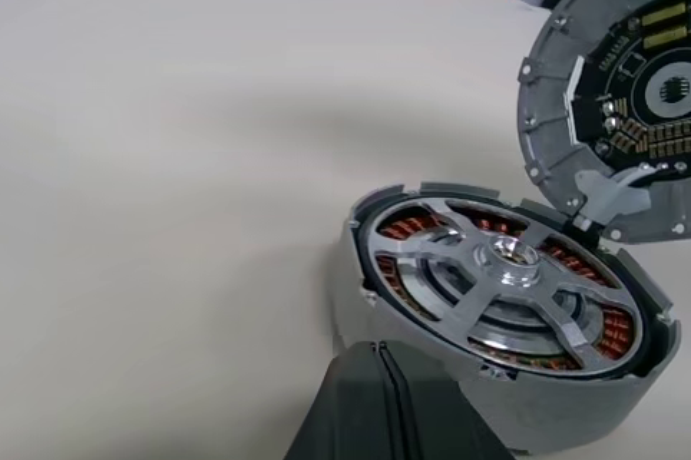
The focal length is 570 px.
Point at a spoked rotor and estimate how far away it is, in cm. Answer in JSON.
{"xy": [503, 275], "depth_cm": 15.2}
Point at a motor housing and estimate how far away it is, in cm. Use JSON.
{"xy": [548, 399], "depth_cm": 13.0}
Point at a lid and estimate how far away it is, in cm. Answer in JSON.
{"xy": [670, 103], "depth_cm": 15.3}
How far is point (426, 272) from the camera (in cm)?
15.2
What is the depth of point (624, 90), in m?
0.16
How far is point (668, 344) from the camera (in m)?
0.15
